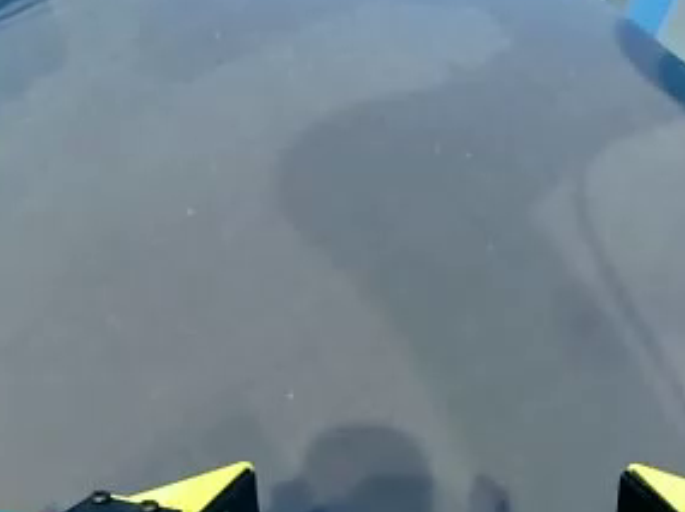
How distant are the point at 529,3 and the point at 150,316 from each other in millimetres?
439

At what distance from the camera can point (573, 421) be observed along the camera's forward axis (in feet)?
0.844

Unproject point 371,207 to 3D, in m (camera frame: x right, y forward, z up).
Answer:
(0.019, 0.335, 0.032)

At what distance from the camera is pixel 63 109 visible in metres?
0.418

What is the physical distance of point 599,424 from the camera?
0.835 feet

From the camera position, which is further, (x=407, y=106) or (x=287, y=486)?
(x=407, y=106)

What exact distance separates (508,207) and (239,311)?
7.39 inches

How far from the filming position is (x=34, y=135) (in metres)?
0.406

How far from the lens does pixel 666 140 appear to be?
1.142 feet

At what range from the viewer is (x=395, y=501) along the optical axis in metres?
0.249

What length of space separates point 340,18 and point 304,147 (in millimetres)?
162

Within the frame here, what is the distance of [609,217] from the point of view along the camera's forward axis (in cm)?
31.8

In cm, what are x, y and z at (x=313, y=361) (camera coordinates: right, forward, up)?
(-1.8, 29.0, -6.0)

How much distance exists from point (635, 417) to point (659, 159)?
0.210 meters

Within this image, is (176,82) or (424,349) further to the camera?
(176,82)

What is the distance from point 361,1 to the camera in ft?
1.476

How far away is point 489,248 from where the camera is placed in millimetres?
314

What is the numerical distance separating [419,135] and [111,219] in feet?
0.772

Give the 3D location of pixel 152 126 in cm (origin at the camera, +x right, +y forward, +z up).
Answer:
(-16.0, 39.1, 10.6)

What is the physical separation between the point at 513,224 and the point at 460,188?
1.74 inches

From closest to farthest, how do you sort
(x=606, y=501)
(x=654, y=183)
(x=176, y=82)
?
(x=606, y=501), (x=654, y=183), (x=176, y=82)

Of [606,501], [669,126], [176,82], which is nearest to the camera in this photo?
[606,501]

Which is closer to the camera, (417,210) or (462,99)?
(417,210)
